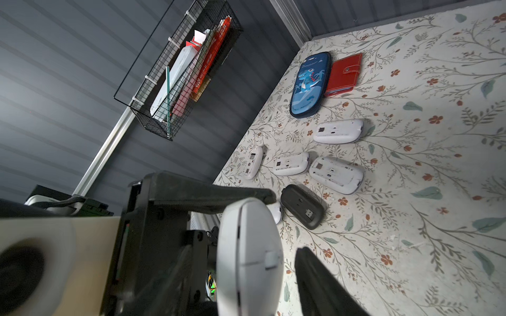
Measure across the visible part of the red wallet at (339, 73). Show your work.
Real span ≈ 7.8 cm
Edges: (330, 71), (357, 78)
Apparent span = √((357 - 330)² + (78 - 71)²) = 28 px
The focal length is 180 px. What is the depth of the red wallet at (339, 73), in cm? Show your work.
Depth = focal length · real span / apparent span = 180 · 7.8 / 28 = 50.1 cm
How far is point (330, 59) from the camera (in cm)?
53.5
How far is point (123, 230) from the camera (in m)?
0.11
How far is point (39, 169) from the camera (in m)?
0.52
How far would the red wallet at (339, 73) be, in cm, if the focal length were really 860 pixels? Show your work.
Depth = focal length · real span / apparent span = 860 · 7.8 / 28 = 239.6 cm
